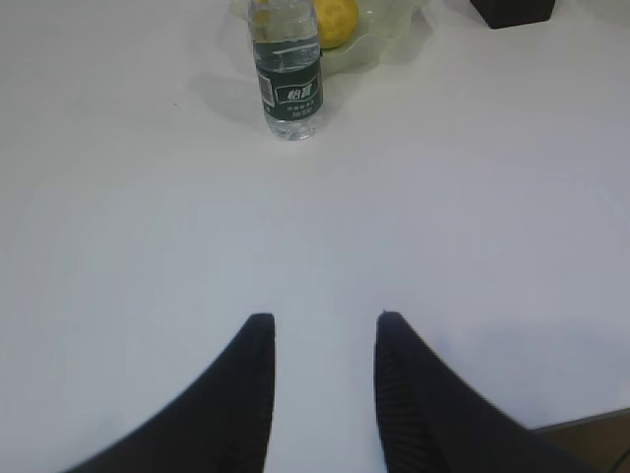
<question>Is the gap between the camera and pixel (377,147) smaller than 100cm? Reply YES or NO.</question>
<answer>YES</answer>
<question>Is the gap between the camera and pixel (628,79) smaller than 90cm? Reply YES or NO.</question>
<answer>YES</answer>
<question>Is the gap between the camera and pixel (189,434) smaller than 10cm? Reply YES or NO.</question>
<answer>YES</answer>
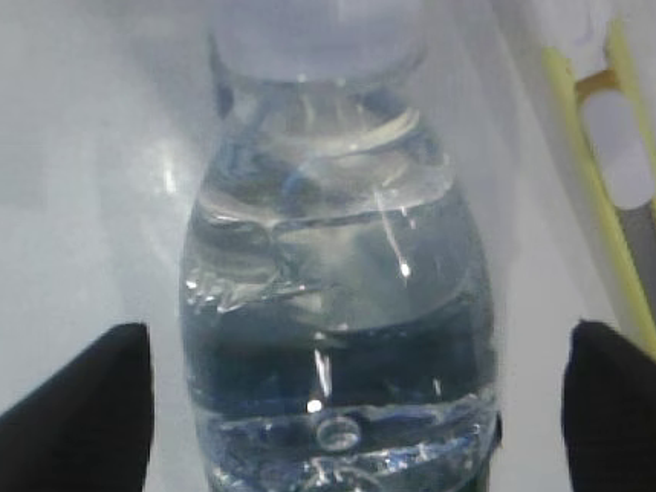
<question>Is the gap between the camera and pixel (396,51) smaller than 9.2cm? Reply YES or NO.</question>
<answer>NO</answer>
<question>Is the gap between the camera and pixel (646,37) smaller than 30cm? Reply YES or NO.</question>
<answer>YES</answer>
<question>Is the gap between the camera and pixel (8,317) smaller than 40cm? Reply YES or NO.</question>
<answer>YES</answer>
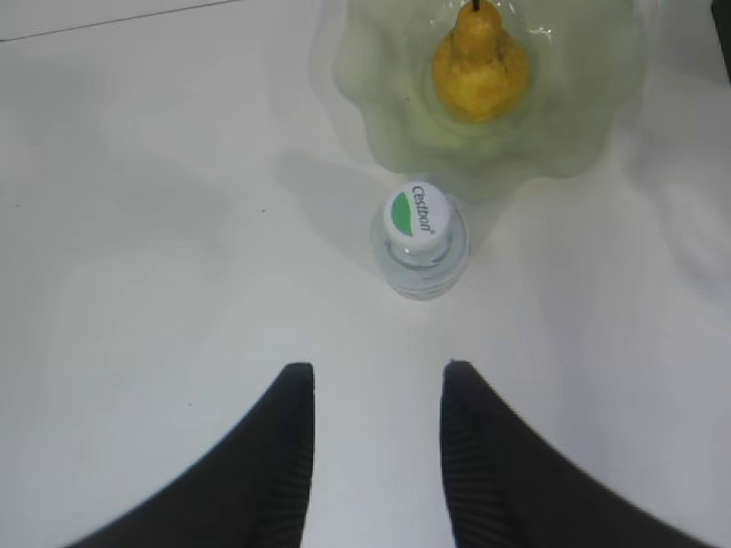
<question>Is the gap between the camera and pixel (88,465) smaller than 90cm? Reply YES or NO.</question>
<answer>YES</answer>
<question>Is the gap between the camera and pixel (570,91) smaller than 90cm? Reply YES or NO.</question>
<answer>YES</answer>
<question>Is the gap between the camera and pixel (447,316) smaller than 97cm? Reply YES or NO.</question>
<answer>YES</answer>
